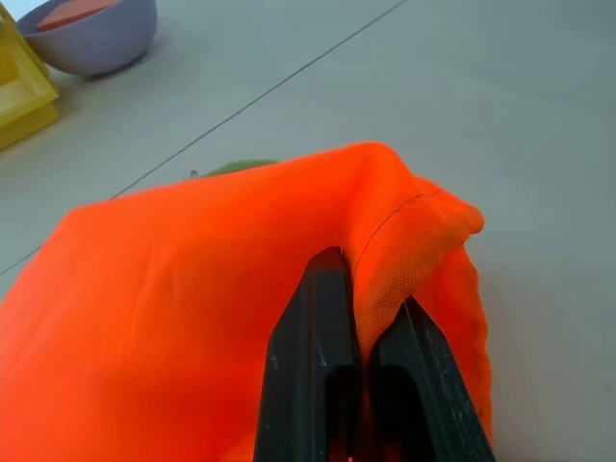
Which is closest to the camera between pixel column 28, row 121 and pixel column 411, row 182? Answer: Pixel column 411, row 182
Need to know if pixel column 277, row 376 is further from the camera than pixel column 462, row 295. Reply YES or NO. Answer: NO
In terms of depth, which comes first from the camera: pixel column 169, row 278 or pixel column 240, row 142? Answer: Pixel column 169, row 278
If you measured straight from pixel column 147, row 162 to pixel column 240, row 142 with a ruler, what would you get? Answer: 0.069 meters
dist pixel column 462, row 295 to pixel column 277, row 376? Answer: 0.070 meters
Find the depth of pixel column 147, row 162. Answer: 0.265 meters
Quick check: how far is pixel column 169, row 278 from pixel column 28, row 121? Answer: 0.312 meters
